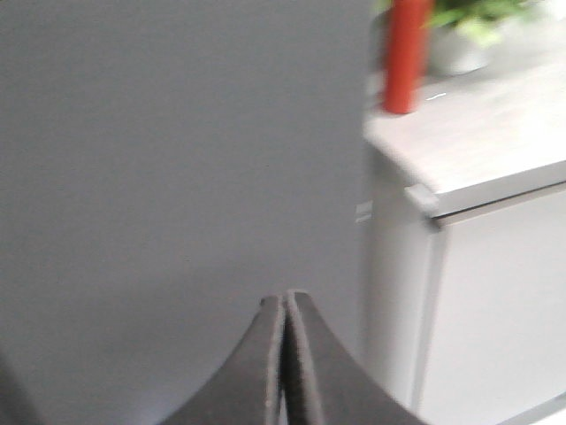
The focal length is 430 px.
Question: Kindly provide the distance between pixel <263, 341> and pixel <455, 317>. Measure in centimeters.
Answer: 90.6 cm

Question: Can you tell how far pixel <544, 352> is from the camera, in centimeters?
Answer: 110.3 cm

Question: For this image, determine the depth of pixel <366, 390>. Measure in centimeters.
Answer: 7.2 cm

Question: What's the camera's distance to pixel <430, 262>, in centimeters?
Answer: 77.6 cm

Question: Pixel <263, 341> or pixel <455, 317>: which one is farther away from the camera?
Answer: pixel <455, 317>

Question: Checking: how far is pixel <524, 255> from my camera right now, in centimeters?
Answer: 87.5 cm

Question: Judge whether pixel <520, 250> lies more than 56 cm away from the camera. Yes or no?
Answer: yes

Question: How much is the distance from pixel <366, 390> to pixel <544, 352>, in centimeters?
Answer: 126.1 cm

